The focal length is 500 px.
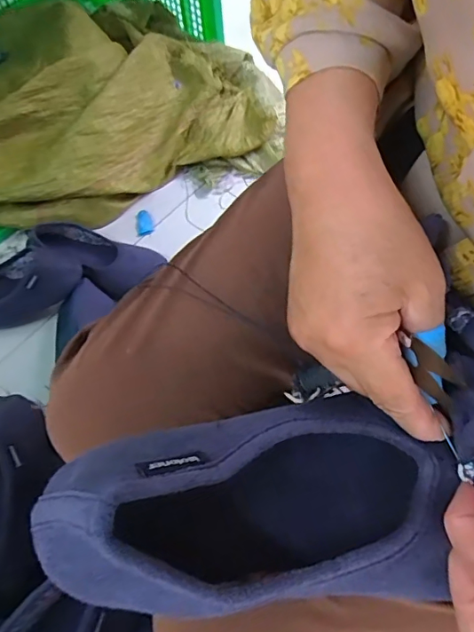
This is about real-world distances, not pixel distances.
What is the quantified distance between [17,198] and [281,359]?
2.342 ft

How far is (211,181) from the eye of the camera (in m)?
0.95

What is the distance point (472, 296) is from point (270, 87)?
2.837ft

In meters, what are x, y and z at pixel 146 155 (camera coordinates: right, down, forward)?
(-0.172, -0.307, 0.924)

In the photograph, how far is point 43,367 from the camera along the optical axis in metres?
0.83

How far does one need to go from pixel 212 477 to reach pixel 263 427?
0.123ft

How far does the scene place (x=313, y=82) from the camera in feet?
0.81

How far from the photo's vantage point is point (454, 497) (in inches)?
9.27

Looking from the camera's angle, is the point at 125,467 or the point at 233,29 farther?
the point at 233,29

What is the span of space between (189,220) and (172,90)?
0.873 feet

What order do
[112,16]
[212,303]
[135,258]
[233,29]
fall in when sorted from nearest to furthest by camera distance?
[212,303]
[135,258]
[112,16]
[233,29]

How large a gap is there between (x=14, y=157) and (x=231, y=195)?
0.39 m

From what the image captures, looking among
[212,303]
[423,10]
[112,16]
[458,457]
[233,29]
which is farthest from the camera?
[233,29]

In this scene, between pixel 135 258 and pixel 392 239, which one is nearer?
pixel 392 239

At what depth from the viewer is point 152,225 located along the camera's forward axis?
0.92 metres

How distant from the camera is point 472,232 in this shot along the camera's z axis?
250 mm

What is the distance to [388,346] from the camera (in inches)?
8.52

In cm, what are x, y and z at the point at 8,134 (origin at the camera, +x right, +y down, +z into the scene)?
(-40.3, -32.4, 86.8)

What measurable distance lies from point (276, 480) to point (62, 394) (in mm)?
145

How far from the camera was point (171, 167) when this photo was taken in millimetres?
951

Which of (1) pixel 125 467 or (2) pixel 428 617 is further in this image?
(2) pixel 428 617

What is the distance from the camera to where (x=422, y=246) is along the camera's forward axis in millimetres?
220

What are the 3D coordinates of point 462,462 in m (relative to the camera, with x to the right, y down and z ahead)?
(0.110, 0.070, 0.243)
